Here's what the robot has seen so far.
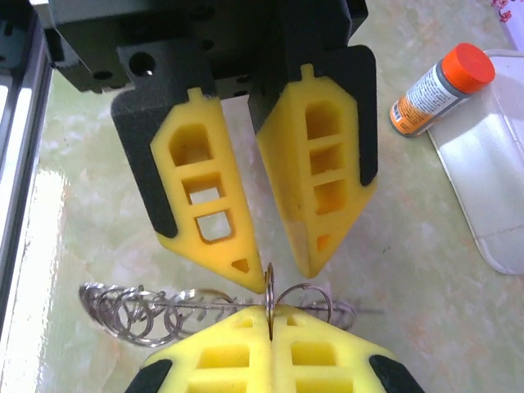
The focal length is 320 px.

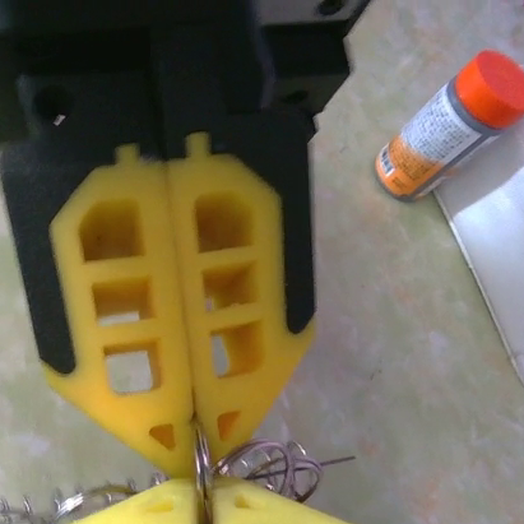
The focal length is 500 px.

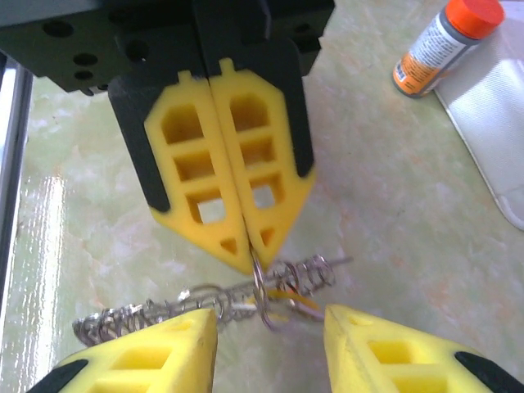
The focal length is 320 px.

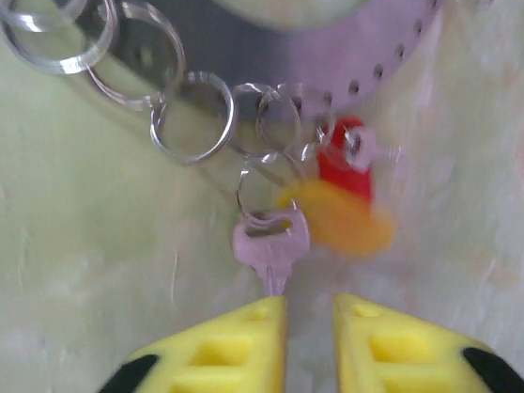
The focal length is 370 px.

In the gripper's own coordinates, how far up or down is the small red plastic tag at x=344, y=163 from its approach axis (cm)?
2 centimeters up
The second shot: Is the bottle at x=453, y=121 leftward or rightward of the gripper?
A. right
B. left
A
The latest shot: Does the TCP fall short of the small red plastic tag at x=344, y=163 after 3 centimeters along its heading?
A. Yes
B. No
A
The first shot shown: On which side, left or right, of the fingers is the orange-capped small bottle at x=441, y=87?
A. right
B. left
A
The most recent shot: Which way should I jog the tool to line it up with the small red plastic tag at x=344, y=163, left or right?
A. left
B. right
B
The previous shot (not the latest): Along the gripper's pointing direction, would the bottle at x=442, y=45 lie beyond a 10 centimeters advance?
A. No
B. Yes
B
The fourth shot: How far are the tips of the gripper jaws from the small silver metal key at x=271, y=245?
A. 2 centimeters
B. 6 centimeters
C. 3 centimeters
C
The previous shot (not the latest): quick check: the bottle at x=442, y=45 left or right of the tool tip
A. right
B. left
A
